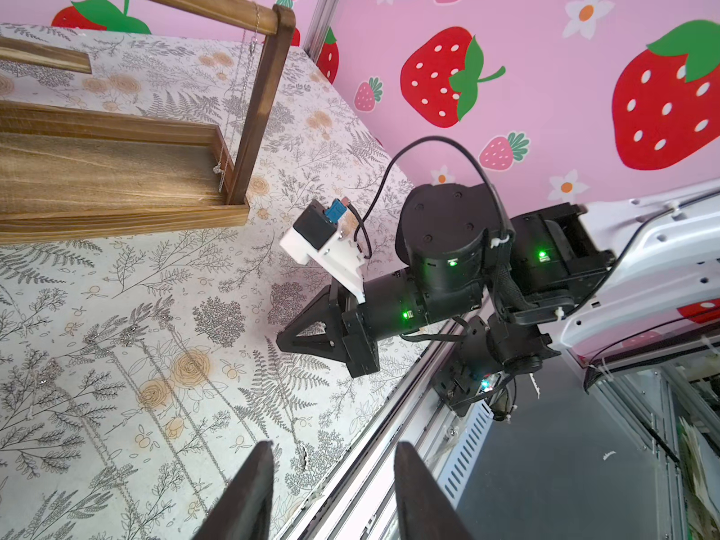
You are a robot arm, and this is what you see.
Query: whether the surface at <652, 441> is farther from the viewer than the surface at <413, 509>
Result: yep
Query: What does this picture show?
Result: It shows a black robot arm over a floral-patterned surface, with a wooden framed object to one side and a pink strawberry-print backdrop.
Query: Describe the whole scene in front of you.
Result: A black robot arm with a gripper and glowing green lights reaches over a surface covered in a printed pattern of plants and flowers. A wooden tray-like object with an upright frame stands on the surface, and the pink backdrop behind is decorated with strawberries and white flowers. The dark tips of my own gripper show at the bottom edge.
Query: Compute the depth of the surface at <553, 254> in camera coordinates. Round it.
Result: Approximately 26 centimetres.
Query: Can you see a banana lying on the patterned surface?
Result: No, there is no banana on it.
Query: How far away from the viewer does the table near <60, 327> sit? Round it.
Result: The table near <60, 327> sits about 27 centimetres away.
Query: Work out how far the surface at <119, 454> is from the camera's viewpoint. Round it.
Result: I'd estimate 26 centimetres.
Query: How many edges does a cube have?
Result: Twelve edges
